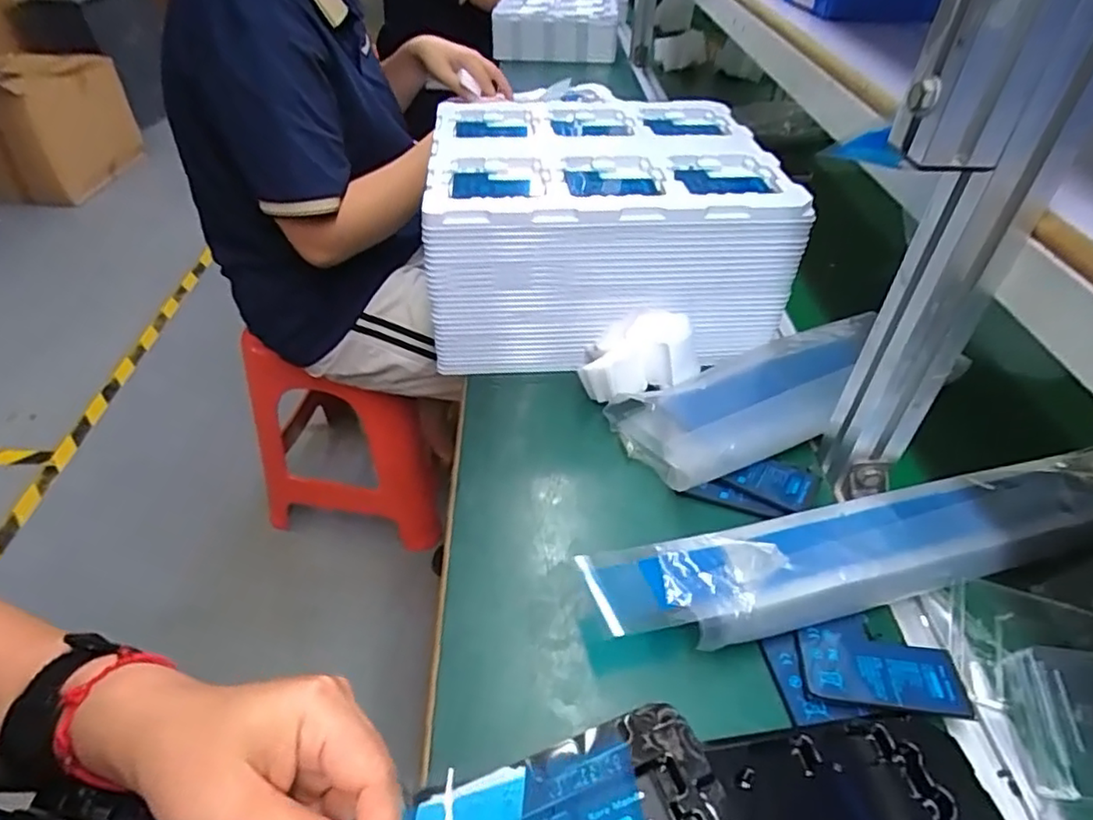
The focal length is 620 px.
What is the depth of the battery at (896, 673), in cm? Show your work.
Opposite edges: (802, 662), (965, 689)
Real span ≈ 9.7 cm
Span in the image = √((965 − 802)² + (689 − 662)²) = 165 px
Distance from the camera = focal length × real span ÷ span in the image = 620 × 9.7 ÷ 165 = 36.4 cm
